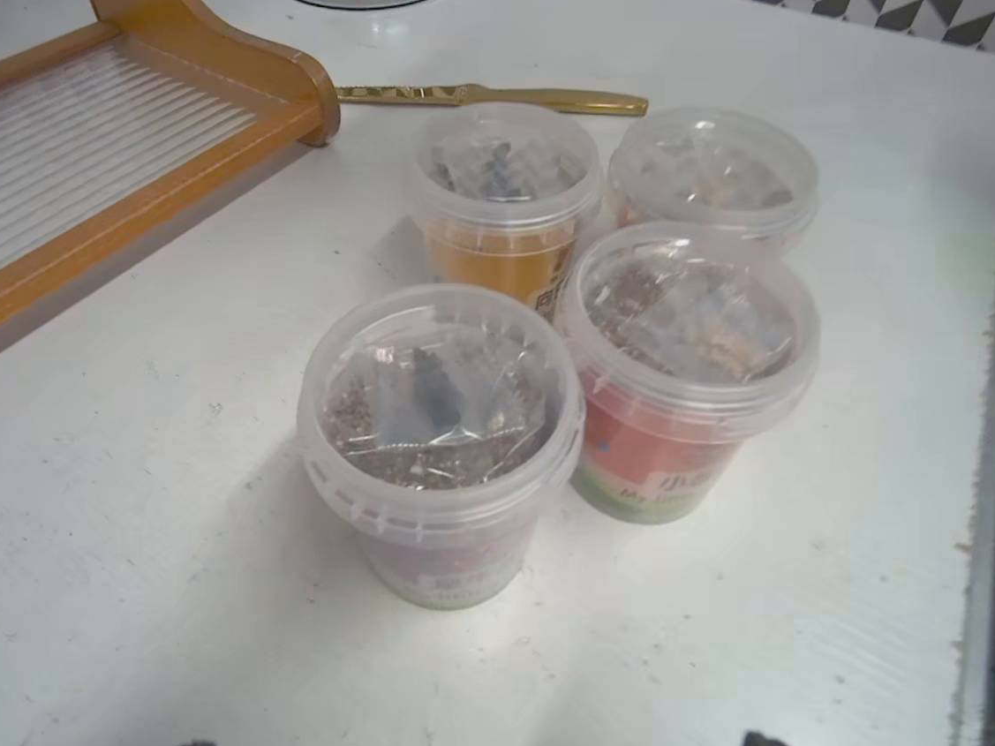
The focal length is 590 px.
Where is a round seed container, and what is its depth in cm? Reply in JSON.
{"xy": [507, 180], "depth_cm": 20.3}
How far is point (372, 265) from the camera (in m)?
0.27
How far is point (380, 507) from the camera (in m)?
0.13
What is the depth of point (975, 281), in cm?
26.7
